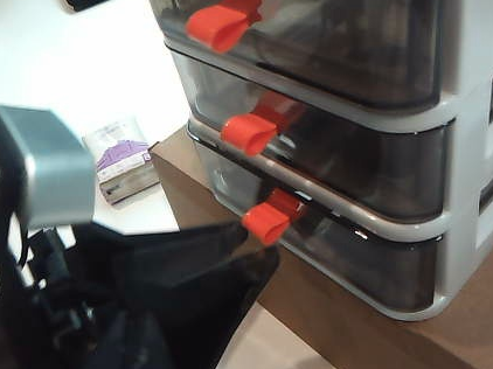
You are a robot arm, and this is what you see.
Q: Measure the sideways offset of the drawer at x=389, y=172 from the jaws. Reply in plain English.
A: My estimate is 7.3 cm to the right.
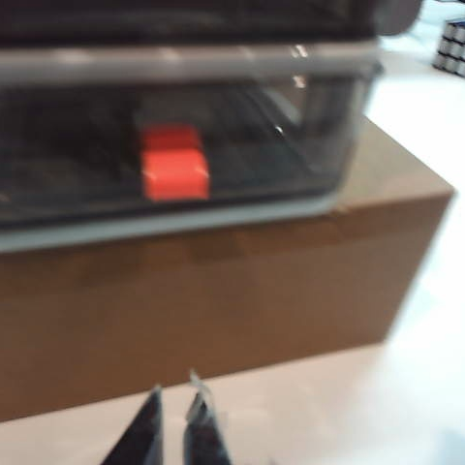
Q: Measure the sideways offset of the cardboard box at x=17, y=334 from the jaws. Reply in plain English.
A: My estimate is 6.5 cm to the left.
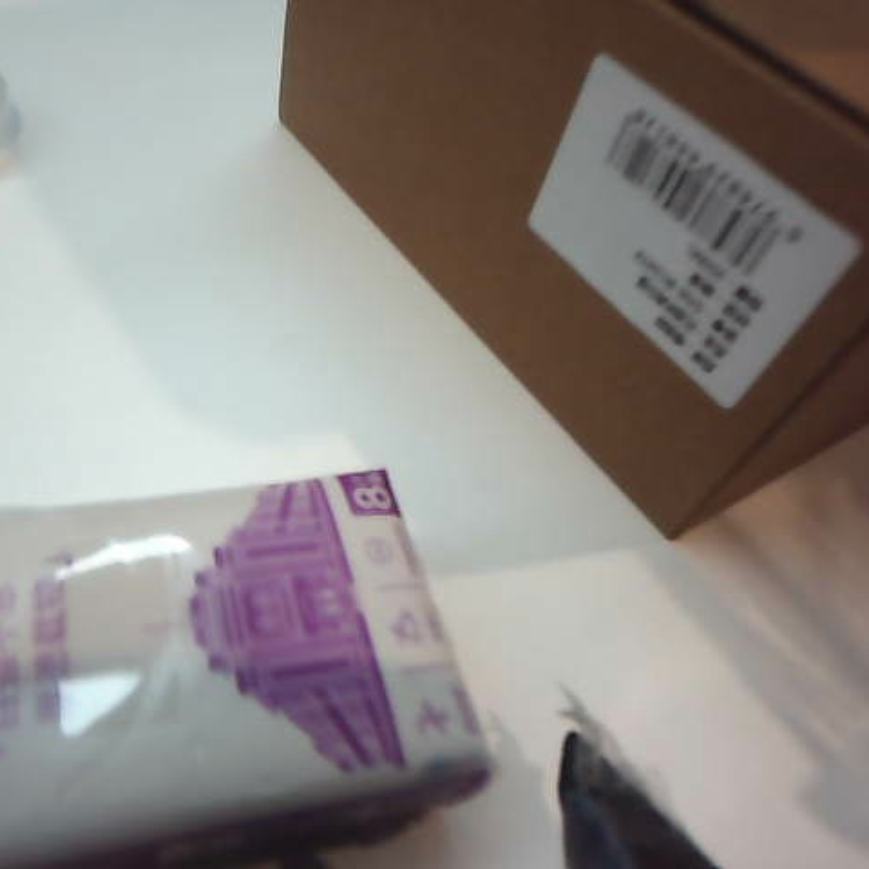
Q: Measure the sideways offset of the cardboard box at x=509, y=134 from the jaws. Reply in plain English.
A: My estimate is 5.0 cm to the right.
